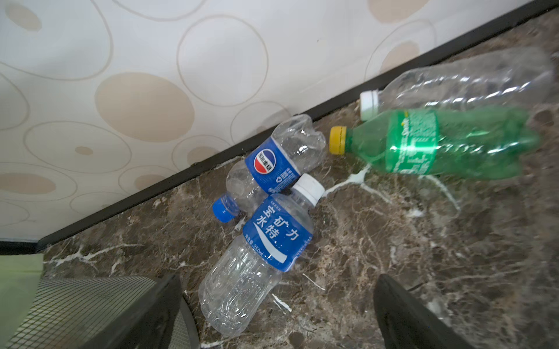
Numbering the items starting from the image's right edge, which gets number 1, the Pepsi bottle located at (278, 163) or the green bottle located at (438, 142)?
The green bottle
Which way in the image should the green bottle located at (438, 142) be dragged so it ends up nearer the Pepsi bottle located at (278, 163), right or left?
Left
